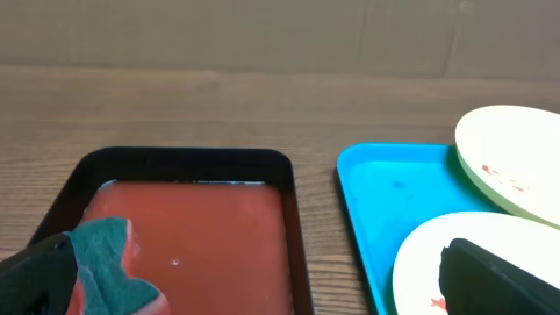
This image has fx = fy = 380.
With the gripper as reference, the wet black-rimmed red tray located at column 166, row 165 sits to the left.
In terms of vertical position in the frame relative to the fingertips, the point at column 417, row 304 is further down.
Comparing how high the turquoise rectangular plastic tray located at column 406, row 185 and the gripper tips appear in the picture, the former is higher.
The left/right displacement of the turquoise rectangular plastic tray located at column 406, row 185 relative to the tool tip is 145 mm to the right.
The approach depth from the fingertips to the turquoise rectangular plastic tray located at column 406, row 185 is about 236 mm.
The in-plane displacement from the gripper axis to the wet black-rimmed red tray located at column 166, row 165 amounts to 87 mm to the left and 122 mm down.
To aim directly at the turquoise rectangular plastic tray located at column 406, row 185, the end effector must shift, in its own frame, down.
